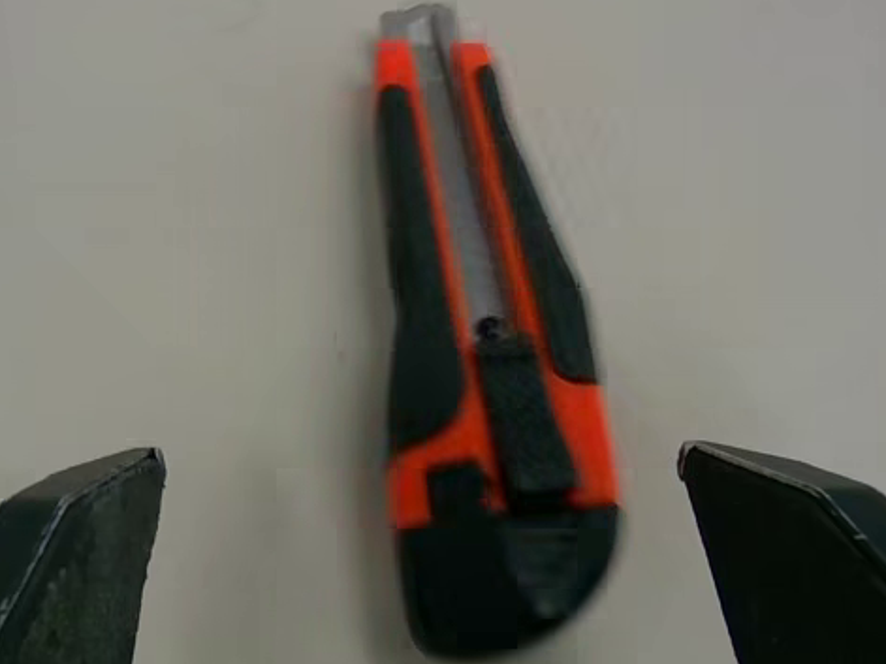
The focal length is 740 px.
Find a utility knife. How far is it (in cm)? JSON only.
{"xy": [484, 420], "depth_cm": 12.6}
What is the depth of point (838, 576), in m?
0.067
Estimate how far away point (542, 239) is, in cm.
14.9
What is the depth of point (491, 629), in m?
0.113
